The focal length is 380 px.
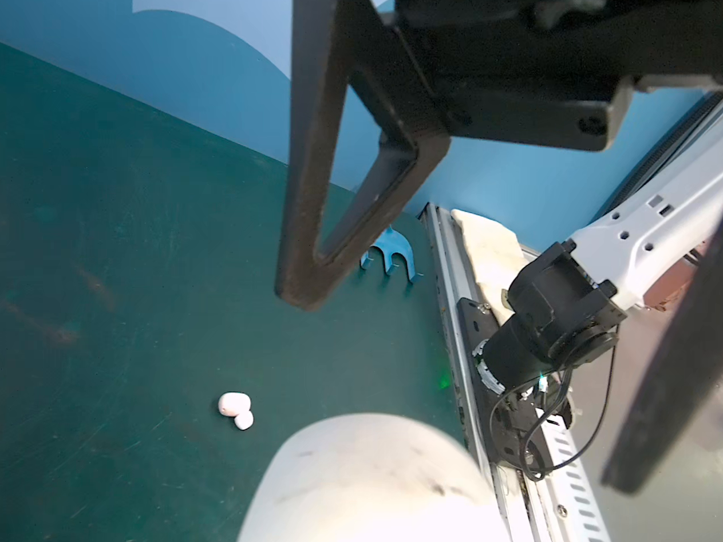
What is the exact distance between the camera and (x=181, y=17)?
1.604 feet

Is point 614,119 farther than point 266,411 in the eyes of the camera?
No

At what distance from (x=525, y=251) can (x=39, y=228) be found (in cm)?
64.5

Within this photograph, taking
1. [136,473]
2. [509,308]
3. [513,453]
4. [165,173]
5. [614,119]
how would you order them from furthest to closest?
[509,308]
[165,173]
[513,453]
[136,473]
[614,119]

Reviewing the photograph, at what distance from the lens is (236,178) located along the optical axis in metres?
0.468

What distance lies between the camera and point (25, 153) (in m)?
0.360

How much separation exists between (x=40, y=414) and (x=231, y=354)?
0.118 metres

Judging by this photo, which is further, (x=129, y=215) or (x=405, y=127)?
(x=129, y=215)

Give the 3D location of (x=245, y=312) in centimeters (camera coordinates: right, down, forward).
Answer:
(-10.2, 3.6, 33.9)

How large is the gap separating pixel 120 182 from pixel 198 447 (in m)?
0.264

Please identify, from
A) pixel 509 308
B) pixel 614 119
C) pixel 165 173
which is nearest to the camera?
pixel 614 119

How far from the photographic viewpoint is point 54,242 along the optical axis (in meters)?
0.308

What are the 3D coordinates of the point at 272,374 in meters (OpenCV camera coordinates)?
(-0.071, 0.079, 0.308)

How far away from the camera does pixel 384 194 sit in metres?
0.112

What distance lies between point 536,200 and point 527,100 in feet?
1.961

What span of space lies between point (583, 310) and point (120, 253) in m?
0.388

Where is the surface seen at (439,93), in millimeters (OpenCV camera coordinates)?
(22, -47, 112)

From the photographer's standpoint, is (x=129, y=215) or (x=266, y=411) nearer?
(x=266, y=411)

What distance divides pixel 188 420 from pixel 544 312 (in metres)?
0.296

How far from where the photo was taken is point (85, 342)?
0.870 feet

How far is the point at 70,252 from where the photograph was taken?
0.308 metres

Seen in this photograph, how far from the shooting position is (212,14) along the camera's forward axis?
1.598ft

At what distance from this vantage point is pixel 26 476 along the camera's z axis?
20.4cm
